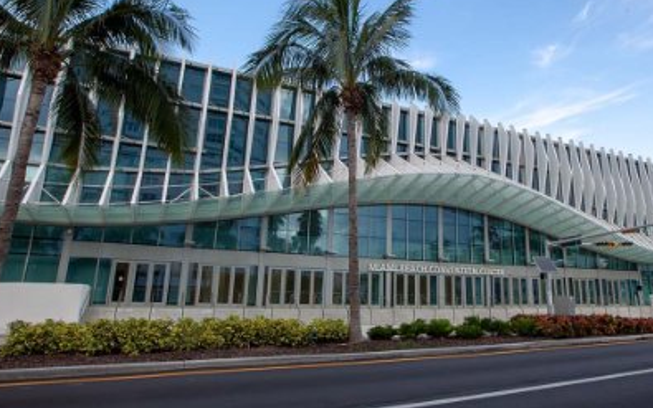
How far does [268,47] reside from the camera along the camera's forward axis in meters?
16.0

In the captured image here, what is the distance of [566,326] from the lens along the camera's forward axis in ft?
60.1

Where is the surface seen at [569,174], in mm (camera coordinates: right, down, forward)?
(21713, -2614, 41561)

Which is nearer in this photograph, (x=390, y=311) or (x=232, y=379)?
(x=232, y=379)

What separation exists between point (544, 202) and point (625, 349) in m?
19.2

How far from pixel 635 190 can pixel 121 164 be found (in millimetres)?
44650

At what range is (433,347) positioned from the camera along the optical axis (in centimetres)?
1433

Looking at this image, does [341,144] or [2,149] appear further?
[341,144]

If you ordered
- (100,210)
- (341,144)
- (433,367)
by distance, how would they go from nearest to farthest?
(433,367) < (100,210) < (341,144)

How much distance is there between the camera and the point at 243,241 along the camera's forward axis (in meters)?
30.5

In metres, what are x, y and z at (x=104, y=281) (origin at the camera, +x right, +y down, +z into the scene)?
(-11.35, 3.94, 27.82)

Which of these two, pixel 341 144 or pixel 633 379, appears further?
pixel 341 144

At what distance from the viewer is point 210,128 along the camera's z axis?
32188 millimetres

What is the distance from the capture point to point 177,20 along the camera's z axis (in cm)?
1389

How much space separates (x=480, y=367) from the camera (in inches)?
439

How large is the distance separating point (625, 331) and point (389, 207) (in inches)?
664

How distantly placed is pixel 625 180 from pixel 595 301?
1311cm

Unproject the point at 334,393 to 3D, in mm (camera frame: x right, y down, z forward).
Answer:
(173, 3014, 8171)

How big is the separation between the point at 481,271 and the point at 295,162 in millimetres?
23720

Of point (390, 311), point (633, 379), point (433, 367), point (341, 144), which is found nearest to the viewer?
point (633, 379)

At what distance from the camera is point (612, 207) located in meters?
42.9

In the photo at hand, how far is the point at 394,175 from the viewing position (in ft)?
90.5

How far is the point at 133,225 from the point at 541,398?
24895 mm
